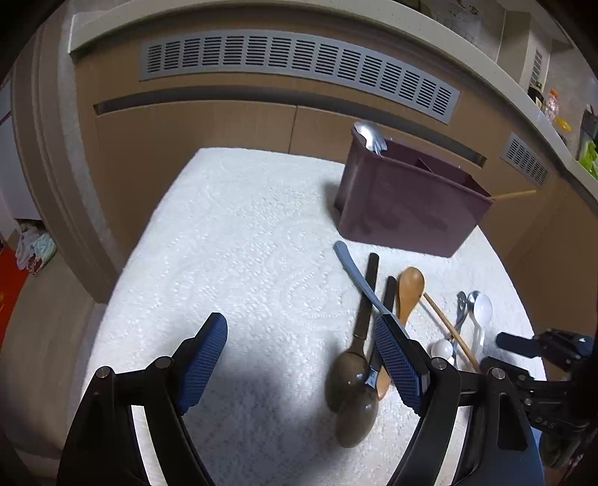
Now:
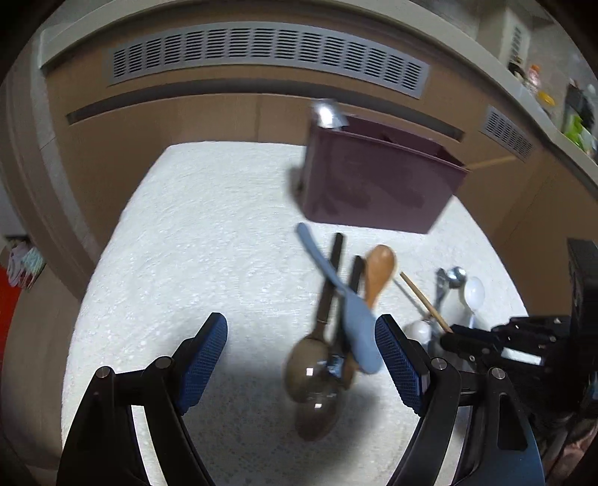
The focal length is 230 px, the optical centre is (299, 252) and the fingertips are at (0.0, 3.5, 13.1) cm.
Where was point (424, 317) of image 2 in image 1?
[445, 336]
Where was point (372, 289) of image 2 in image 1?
[403, 308]
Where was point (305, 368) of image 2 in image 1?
[345, 381]
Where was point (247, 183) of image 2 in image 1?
[284, 196]
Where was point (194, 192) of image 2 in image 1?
[231, 200]
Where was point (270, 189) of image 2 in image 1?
[307, 204]
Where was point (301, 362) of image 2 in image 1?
[341, 375]
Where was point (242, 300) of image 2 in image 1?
[285, 313]
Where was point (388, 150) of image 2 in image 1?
[426, 179]
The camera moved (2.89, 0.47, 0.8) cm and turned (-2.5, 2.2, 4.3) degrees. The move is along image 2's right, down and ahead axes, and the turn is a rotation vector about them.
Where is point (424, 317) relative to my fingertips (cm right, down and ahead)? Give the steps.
Same point in image 1: (445, 336)
Lens distortion: too large to triangulate
Depth by eye ≈ 18.3 cm
Right of the camera ≈ 11.4 cm
Down from the camera ≈ 5.9 cm
Offset = (right, down, depth) − fingertips = (11.4, 5.9, 18.3) − (0.0, 3.5, 13.1) = (11.4, 2.4, 5.2) cm
Between the fingers? no
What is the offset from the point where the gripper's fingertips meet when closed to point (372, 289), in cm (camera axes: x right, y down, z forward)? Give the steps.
Same point in image 1: (403, 308)
Lens distortion: too large to triangulate
Depth by eye ≈ 18.5 cm
Right of the camera ≈ 6.1 cm
Down from the camera ≈ 3.1 cm
Offset = (right, down, depth) − fingertips = (6.1, 3.1, 18.5) − (0.0, 3.5, 13.1) = (6.1, -0.4, 5.4) cm
Between the fingers? no
